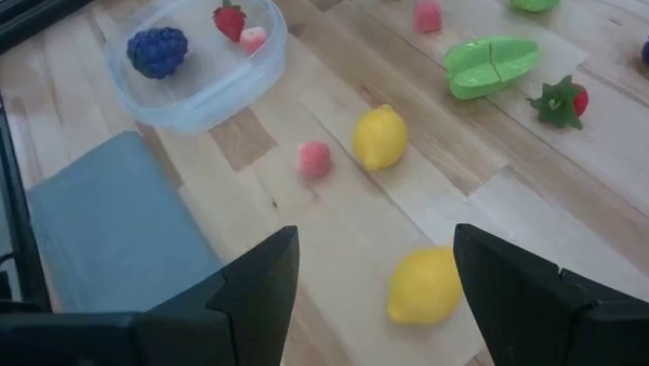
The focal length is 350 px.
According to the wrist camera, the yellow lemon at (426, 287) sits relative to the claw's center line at 0.08 m down.
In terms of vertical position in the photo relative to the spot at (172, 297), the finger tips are further up.
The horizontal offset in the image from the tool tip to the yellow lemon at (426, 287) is 0.04 m to the right.
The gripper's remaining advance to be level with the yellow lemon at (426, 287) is 0.08 m.
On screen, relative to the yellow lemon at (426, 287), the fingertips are higher.
